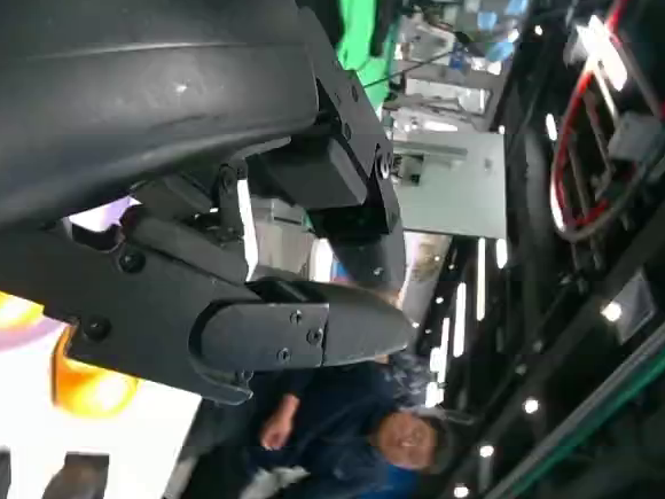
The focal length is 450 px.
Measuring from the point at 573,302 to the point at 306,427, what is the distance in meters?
3.14

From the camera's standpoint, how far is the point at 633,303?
2.81 m

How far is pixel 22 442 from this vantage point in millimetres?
332

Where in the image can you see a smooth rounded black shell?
(114, 71)

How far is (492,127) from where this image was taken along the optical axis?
6023mm

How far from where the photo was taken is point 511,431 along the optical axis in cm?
409.1

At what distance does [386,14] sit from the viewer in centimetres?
111.5

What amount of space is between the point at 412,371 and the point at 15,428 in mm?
1669

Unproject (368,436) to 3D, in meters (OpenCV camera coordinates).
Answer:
(0.106, 0.555, 1.339)

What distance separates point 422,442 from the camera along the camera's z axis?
50.63 inches

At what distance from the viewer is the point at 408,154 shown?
1.59 metres

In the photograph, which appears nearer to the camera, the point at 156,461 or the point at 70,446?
the point at 70,446

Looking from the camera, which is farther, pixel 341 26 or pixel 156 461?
pixel 341 26

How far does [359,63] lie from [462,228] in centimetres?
63.6

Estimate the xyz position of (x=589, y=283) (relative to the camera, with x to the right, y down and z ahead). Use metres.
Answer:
(2.018, 0.271, 3.550)

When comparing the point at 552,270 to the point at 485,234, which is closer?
the point at 485,234

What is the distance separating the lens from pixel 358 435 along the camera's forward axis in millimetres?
1343

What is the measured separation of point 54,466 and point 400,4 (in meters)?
1.29
